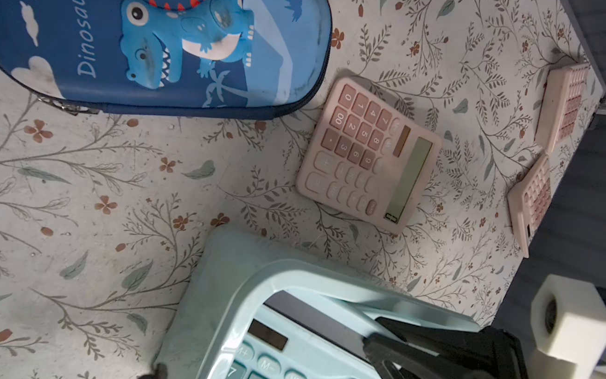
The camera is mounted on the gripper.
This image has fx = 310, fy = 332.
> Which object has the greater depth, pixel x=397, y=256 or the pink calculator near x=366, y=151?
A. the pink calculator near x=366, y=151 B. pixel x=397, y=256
B
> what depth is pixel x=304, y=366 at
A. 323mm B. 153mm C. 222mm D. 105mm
C
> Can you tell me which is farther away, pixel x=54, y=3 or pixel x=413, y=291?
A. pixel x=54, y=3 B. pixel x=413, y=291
B
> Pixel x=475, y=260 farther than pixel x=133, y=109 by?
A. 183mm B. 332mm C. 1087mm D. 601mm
B
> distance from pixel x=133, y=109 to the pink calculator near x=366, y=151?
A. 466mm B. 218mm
B
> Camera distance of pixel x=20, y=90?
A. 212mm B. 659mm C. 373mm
A
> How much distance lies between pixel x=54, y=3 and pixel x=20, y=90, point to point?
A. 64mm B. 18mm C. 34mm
A
